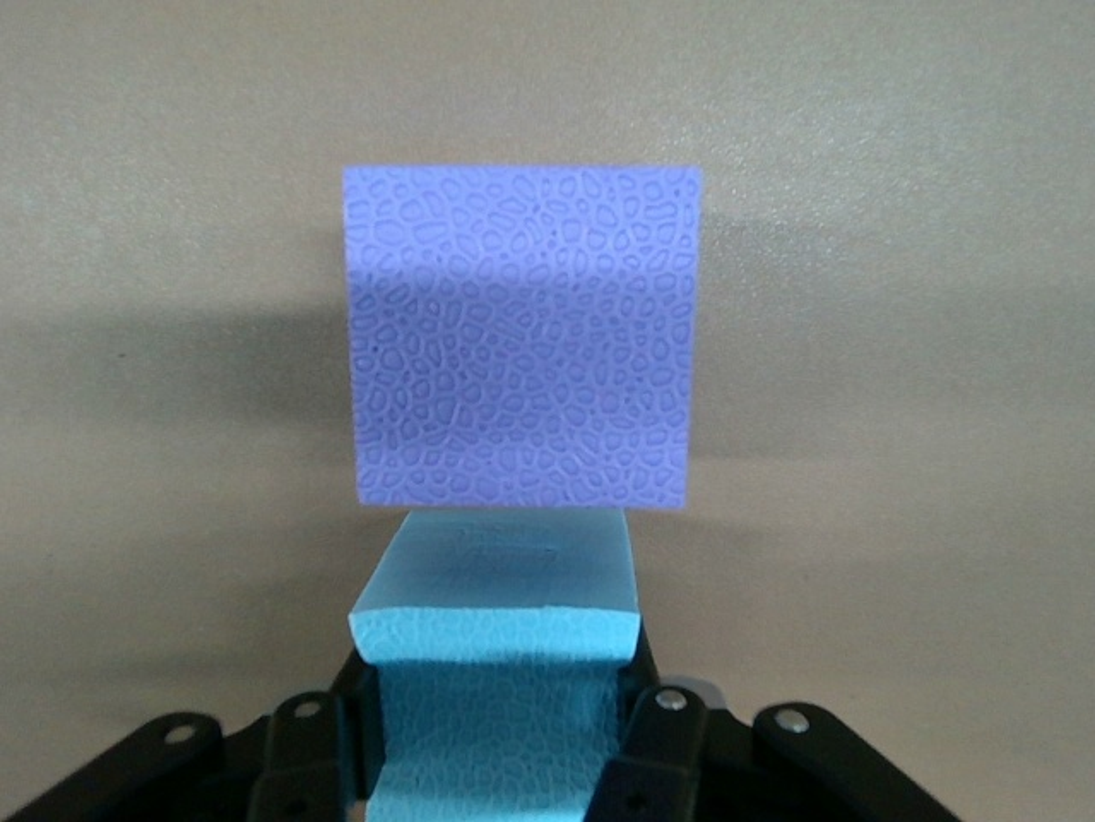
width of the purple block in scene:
5.8 cm
